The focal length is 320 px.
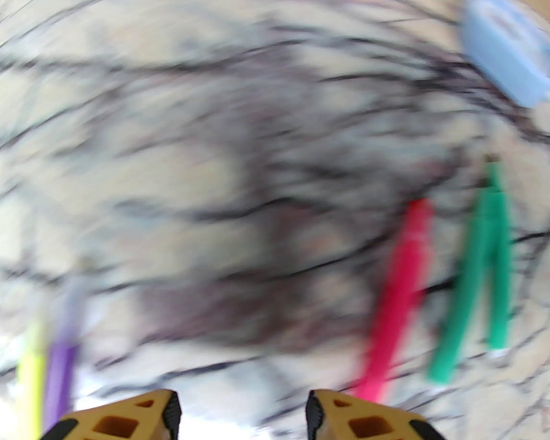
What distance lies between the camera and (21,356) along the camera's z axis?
0.124 metres

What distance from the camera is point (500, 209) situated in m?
0.151

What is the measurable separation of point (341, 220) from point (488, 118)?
139mm

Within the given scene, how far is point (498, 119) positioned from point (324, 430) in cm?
22.1

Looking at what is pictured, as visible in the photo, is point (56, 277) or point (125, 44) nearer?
point (56, 277)

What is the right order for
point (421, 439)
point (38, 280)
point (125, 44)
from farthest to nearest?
point (125, 44)
point (38, 280)
point (421, 439)

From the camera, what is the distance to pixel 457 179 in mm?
164

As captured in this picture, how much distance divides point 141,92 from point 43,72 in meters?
0.079

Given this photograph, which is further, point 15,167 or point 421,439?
point 15,167

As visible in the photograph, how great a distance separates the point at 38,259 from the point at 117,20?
153 millimetres

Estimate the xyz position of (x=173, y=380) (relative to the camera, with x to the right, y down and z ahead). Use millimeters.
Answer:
(-47, 77, 134)

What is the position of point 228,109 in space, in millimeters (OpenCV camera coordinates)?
(-22, -56, 154)

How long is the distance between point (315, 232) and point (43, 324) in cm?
14.9

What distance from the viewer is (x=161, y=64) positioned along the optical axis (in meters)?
0.154

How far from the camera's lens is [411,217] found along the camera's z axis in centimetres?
15.6

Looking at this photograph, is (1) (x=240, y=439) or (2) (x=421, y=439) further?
(1) (x=240, y=439)

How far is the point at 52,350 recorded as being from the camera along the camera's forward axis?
0.127m

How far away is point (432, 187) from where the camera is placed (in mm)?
161

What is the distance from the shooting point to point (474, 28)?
0.155 m

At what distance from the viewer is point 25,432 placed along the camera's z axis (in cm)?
10.7

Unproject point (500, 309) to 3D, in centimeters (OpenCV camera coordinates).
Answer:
(13.1, 5.0, 14.2)

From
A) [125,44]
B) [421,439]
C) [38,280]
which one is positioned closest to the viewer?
[421,439]

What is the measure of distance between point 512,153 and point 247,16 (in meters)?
0.200
